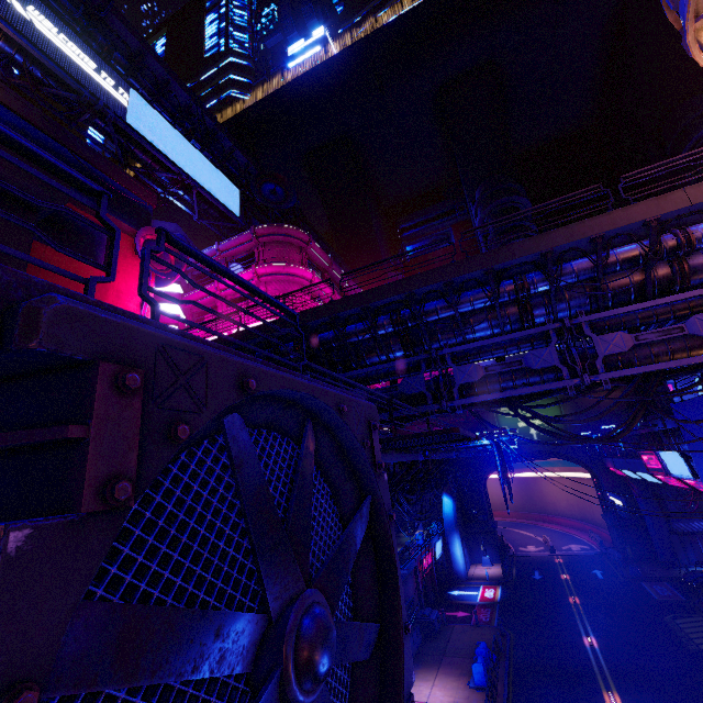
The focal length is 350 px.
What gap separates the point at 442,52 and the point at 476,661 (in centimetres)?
7021

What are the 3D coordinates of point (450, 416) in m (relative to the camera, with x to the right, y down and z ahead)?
(11.14, 7.33, 39.41)

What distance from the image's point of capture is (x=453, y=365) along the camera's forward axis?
47.4 ft

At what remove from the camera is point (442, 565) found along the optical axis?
37656 millimetres

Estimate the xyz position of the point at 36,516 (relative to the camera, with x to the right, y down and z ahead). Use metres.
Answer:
(-1.27, 0.67, 1.41)

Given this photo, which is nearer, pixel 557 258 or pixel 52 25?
pixel 557 258

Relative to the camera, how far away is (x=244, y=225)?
39469mm

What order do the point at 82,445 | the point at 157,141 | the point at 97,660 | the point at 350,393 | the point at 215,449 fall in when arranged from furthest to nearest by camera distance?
the point at 157,141
the point at 350,393
the point at 215,449
the point at 97,660
the point at 82,445

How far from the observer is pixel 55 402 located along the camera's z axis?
1565 millimetres

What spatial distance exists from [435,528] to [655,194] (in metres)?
57.1

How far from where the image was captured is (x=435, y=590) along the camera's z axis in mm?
32781

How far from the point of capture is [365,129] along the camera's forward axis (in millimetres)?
61062

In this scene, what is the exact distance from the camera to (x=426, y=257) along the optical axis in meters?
65.9

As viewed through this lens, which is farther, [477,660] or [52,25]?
[52,25]

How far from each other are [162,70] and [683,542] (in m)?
64.5

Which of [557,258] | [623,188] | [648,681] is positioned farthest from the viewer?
[623,188]

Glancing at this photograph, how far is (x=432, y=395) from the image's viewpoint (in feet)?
49.1

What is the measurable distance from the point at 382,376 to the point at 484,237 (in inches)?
1836

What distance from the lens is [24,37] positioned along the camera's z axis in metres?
22.7

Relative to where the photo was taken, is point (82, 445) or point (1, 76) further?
point (1, 76)

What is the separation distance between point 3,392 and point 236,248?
126ft

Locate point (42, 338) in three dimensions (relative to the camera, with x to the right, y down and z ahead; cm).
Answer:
(-125, -5, 142)

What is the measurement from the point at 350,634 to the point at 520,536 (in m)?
62.7
